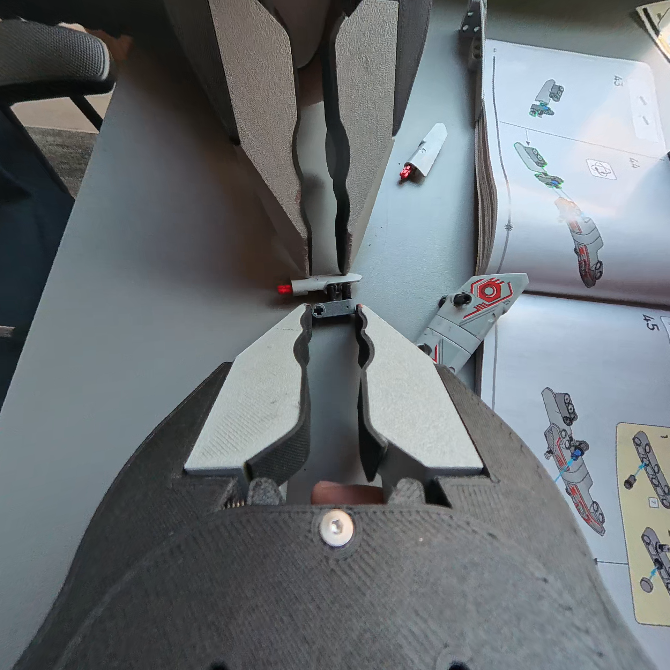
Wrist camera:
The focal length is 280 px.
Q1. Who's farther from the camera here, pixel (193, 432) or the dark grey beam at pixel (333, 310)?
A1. dark grey beam at pixel (333, 310)

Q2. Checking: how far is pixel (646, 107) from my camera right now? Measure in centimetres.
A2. 19.4

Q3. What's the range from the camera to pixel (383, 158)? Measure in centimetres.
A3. 12.3

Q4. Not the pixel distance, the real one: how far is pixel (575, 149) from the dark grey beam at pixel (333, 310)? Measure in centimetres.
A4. 18.4

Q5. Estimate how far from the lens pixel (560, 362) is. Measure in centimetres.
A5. 14.6

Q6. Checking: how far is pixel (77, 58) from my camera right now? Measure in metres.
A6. 0.290

